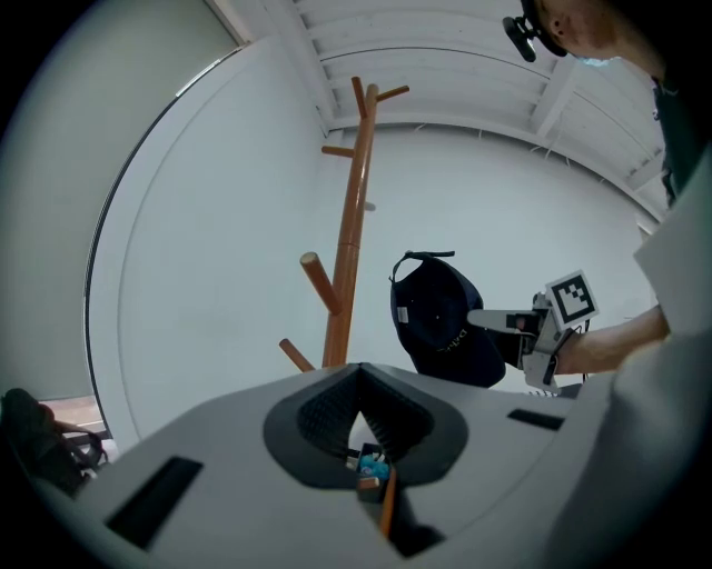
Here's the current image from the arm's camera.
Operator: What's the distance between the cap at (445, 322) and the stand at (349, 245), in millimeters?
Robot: 213 mm
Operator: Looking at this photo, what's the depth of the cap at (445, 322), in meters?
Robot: 0.274 m
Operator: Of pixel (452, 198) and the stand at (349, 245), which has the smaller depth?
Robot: the stand at (349, 245)
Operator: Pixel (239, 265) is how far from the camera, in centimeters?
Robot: 63.4 cm
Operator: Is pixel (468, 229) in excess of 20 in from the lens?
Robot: yes
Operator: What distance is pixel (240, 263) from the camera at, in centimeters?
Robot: 63.9 cm
